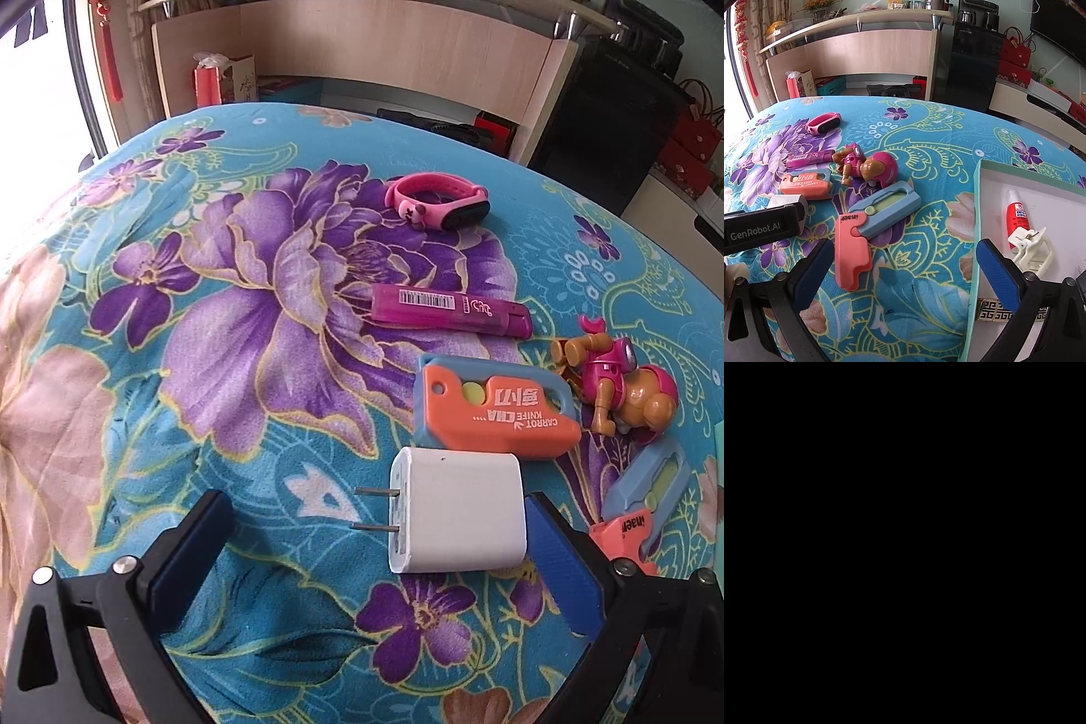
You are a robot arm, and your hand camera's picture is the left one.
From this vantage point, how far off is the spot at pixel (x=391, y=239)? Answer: 18.9 centimeters
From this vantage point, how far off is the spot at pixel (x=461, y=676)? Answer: 8.3 centimeters
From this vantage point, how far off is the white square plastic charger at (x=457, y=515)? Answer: 9.6 centimeters
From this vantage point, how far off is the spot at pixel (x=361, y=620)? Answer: 9.3 centimeters
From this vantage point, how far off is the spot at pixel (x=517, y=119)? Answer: 92.6 centimeters
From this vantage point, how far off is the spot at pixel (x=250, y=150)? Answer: 23.4 centimeters
